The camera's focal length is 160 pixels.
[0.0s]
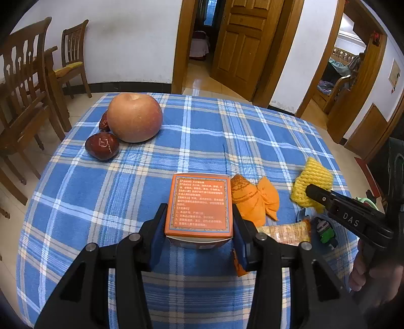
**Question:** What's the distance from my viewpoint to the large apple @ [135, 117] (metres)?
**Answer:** 0.16 m

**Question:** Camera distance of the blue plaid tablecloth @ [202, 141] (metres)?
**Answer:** 0.22 m

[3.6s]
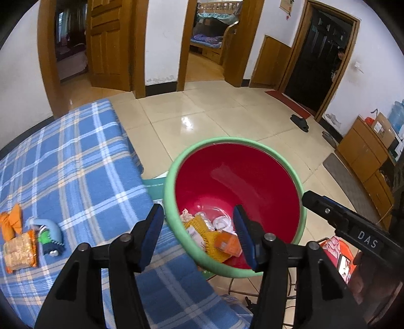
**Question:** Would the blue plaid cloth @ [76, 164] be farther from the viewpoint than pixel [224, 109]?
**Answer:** no

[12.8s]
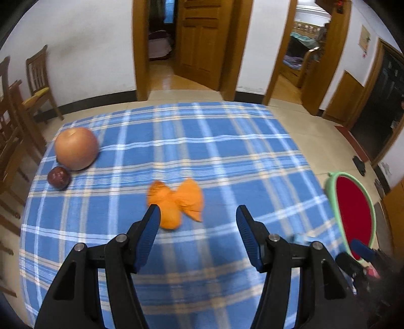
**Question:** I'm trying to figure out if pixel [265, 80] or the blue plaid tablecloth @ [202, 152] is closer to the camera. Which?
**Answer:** the blue plaid tablecloth @ [202, 152]

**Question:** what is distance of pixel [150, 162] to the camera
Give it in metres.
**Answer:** 0.22 m

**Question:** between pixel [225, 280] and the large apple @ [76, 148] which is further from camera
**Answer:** the large apple @ [76, 148]

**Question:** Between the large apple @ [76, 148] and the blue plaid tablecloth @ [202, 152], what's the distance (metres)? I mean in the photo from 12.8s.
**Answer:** 0.20 m

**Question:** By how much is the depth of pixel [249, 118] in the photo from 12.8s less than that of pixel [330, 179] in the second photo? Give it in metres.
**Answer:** 0.77 m

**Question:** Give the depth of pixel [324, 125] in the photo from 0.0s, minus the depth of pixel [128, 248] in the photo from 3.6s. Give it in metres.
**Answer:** 1.76 m

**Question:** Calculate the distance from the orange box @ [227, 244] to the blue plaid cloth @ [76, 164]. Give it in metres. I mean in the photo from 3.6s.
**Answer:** 0.32 m

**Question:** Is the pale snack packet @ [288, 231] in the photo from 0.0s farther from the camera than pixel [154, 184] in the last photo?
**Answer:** no

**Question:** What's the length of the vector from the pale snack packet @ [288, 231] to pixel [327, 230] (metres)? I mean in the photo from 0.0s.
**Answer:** 0.07 m

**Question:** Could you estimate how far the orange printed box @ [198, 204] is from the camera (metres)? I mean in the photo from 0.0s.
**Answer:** 0.10 m

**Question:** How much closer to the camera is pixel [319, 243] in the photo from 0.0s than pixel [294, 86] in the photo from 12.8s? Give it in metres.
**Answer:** 2.34 m

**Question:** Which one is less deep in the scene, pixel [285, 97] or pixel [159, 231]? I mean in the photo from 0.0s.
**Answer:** pixel [159, 231]

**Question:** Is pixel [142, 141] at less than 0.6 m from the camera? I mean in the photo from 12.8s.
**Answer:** yes

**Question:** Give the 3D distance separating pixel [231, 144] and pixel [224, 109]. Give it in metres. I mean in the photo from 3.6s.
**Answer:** 1.28 m

